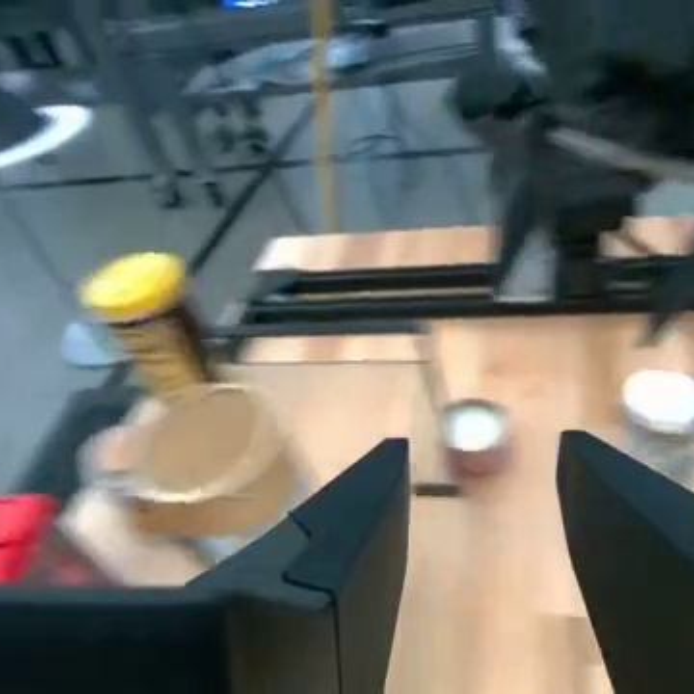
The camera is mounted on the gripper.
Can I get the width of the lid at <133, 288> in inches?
about 2.1 inches
